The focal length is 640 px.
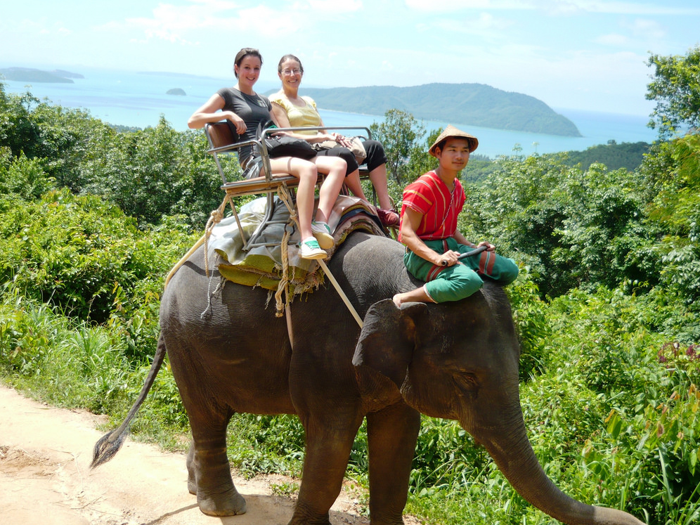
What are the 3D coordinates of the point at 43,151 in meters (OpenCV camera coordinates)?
(-10.26, -3.71, 21.43)

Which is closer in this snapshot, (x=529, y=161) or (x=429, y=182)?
(x=429, y=182)

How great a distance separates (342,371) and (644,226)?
11.4 m

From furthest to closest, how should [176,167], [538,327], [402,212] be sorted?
[176,167] → [538,327] → [402,212]

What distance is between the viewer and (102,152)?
2212 cm

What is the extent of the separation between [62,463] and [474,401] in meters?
3.58

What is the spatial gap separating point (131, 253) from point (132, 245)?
230 millimetres

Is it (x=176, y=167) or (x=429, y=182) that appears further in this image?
(x=176, y=167)

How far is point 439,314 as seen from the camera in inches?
118

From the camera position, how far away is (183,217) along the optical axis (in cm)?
1323

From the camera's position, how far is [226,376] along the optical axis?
384cm

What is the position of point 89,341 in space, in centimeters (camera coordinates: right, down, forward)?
(-285, 86, 701)

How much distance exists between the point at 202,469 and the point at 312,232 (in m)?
1.95

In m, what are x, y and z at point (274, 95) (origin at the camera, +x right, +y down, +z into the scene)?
(-0.49, -1.09, 4.18)

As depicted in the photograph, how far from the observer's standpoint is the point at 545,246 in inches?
633

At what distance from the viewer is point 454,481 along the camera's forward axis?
4.85m

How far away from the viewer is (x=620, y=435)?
4.14m

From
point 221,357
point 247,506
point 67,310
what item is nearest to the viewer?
point 221,357

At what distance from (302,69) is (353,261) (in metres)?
1.46

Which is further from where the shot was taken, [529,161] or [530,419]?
[529,161]

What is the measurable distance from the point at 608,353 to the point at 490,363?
2.89m

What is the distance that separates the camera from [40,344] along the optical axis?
6.90 meters

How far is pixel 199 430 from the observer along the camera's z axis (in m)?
4.25
